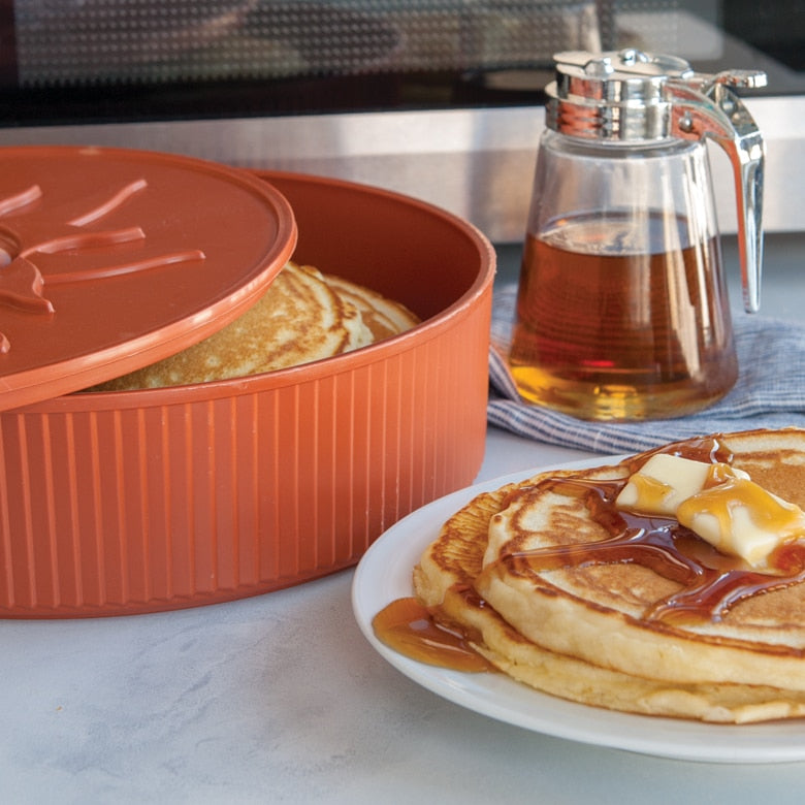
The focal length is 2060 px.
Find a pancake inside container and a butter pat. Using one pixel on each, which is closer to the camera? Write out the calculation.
Pancake inside container: pixel (280, 330), depth ≈ 73.3 cm
Butter pat: pixel (667, 484), depth ≈ 66.3 cm
Compare the depths: 66.3 < 73.3
Closer to the camera: butter pat
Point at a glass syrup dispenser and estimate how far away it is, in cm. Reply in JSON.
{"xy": [634, 238], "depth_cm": 81.0}
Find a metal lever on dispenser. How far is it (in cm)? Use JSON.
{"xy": [740, 147], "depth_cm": 78.9}
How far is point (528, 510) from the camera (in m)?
0.667
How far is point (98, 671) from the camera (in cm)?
66.7
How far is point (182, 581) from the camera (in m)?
0.682
